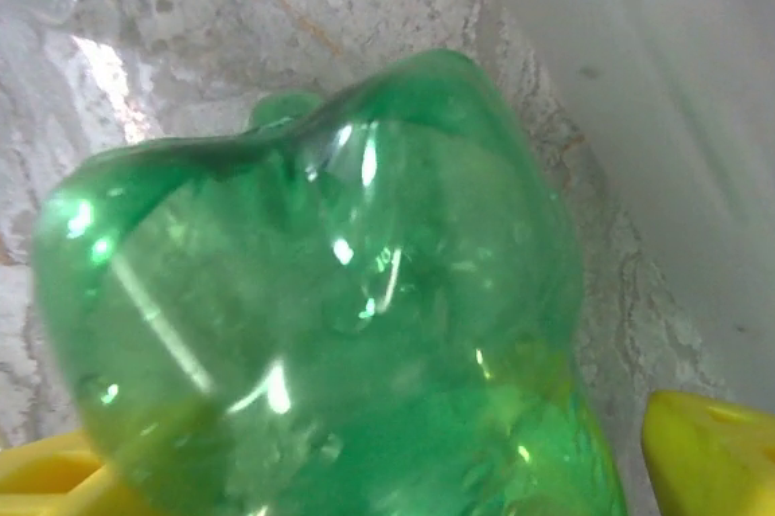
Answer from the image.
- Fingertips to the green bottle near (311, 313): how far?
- 4.3 centimetres away.
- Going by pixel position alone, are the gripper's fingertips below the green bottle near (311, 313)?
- Yes.
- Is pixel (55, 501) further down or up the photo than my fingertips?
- In the photo, pixel (55, 501) appears further down.
